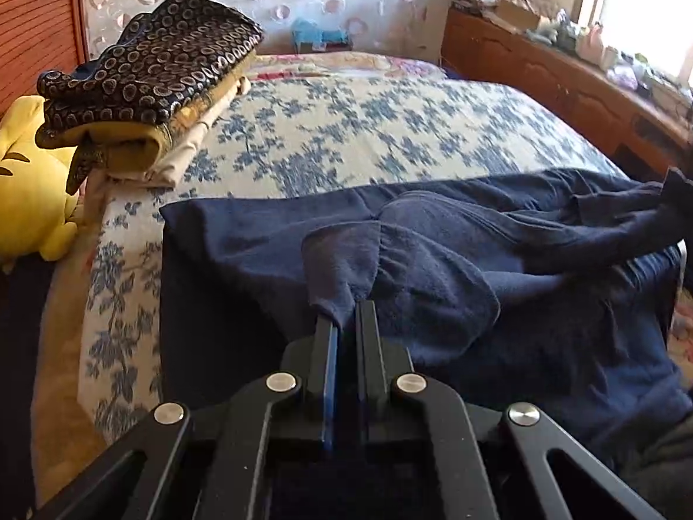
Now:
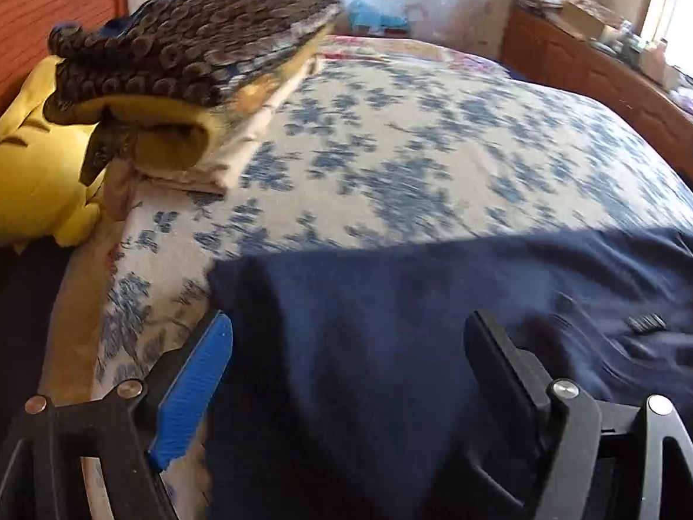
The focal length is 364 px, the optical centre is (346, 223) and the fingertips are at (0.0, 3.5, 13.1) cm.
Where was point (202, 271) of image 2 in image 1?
[159, 234]
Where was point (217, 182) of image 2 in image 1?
[167, 178]
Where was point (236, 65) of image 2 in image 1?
[174, 94]
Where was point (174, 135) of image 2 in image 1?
[135, 146]
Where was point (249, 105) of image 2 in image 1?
[185, 123]
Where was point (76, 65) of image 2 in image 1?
[60, 103]
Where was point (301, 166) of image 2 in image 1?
[227, 164]
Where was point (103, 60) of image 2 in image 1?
[81, 98]
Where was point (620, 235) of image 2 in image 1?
[489, 177]
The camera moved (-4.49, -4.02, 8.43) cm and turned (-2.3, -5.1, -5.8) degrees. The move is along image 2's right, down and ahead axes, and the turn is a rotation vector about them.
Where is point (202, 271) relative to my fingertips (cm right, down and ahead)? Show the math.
In image 1: (159, 234)
Lens distortion: large, but it mostly cancels out here
With the camera's turn undone = (159, 234) rotated by (2.3, 5.1, 5.8) degrees = (199, 203)
Parallax in y = 203 - 271 = -68 px
Pixels from centre = 203 - 223 = -20 px
Depth = (focal length × move down - pixels from centre × move ahead) / parallax = (364 × (-4.02) - (-20) × 8.43) / (-68) = (-1463.28 - (-168.6)) / (-68) = -1294.68 / (-68) = 19.0 cm
Right of the camera ≈ -8.0 cm
Down from the camera ≈ 2.7 cm
From the fingertips = (right, down, depth) - fingertips = (-8.0, 2.7, 19.0) - (0.0, 3.5, 13.1) = (-8.0, -0.8, 5.9) cm
Between the fingers? no
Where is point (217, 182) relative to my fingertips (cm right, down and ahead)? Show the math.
In image 1: (167, 178)
Lens distortion: too large to triangulate
Depth ≈ 21.8 cm
Right of the camera ≈ -8.1 cm
Down from the camera ≈ -2.6 cm
From the fingertips = (right, down, depth) - fingertips = (-8.1, -2.6, 21.8) - (0.0, 3.5, 13.1) = (-8.1, -6.1, 8.7) cm
Between the fingers? no
